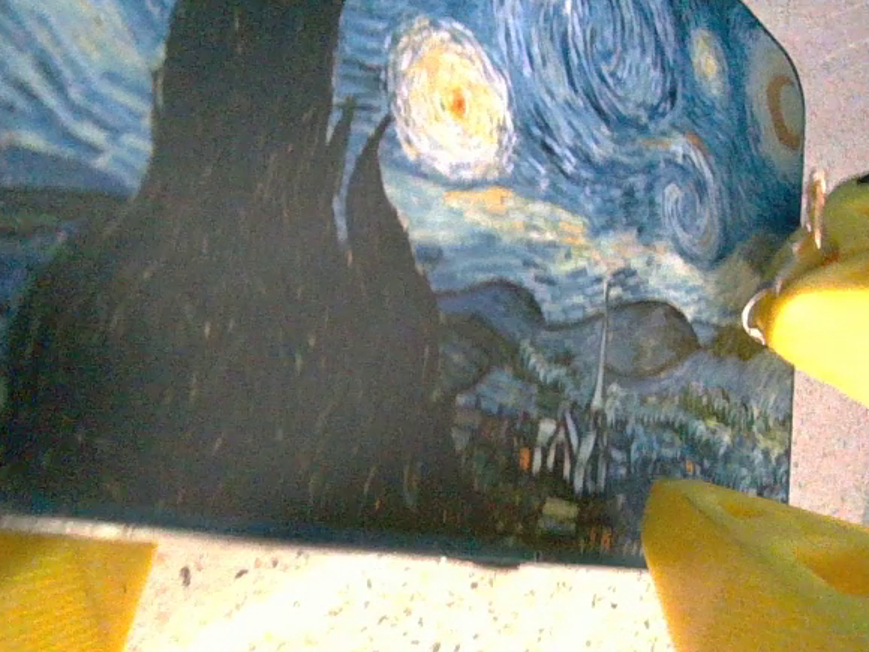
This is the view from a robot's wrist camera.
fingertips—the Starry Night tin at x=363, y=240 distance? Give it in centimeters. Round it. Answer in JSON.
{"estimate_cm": 5}
